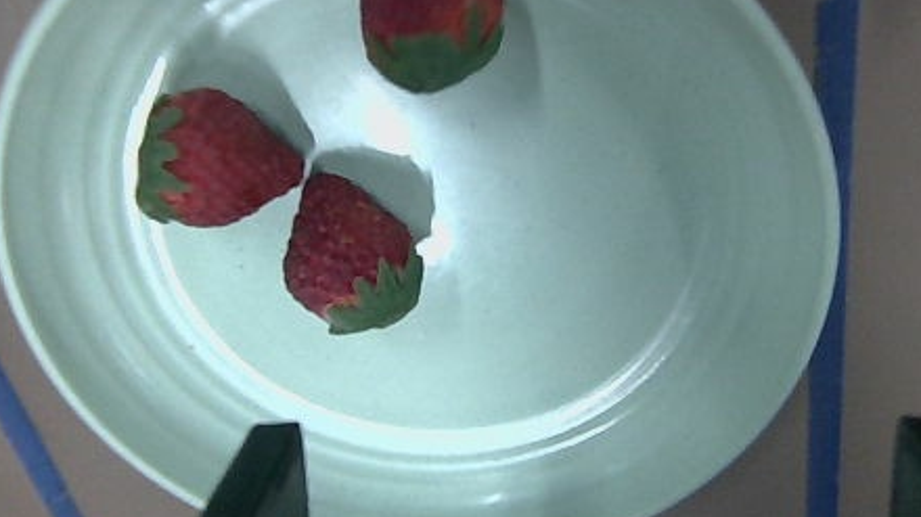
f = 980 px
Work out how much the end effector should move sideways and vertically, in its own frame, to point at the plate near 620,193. 0.9 cm to the right, 2.5 cm up.
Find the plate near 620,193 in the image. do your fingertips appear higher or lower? Lower.
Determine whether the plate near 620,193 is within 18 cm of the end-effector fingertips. Yes.
